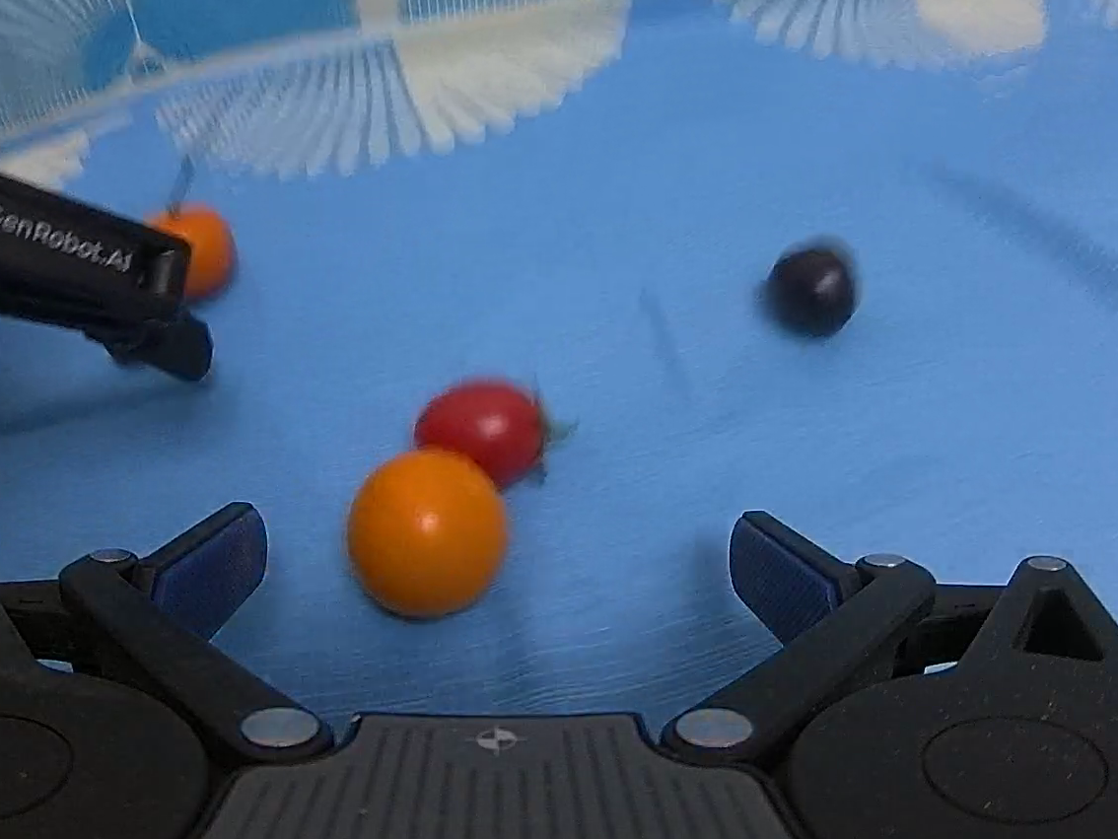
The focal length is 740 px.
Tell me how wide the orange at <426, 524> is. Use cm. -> 3.6 centimeters
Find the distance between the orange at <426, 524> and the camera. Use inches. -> 6.0 inches
